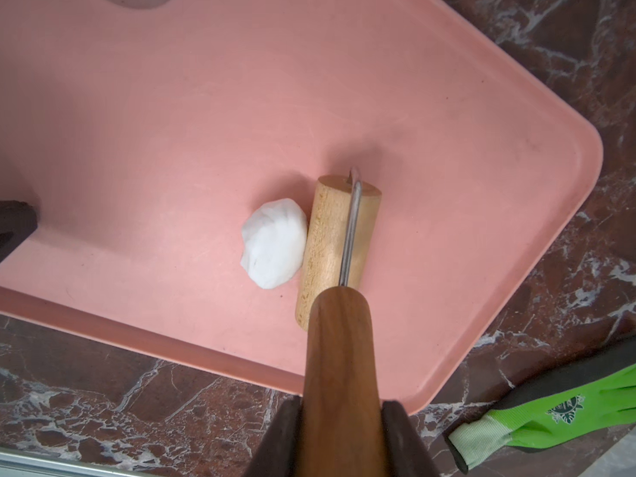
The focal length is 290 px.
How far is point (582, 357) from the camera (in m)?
0.298
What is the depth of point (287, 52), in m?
0.162
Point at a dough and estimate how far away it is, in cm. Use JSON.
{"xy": [274, 243], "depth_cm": 17.5}
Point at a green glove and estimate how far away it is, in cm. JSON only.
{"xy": [584, 398], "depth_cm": 29.8}
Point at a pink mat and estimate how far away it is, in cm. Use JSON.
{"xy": [113, 119], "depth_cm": 16.4}
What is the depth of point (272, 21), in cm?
15.6
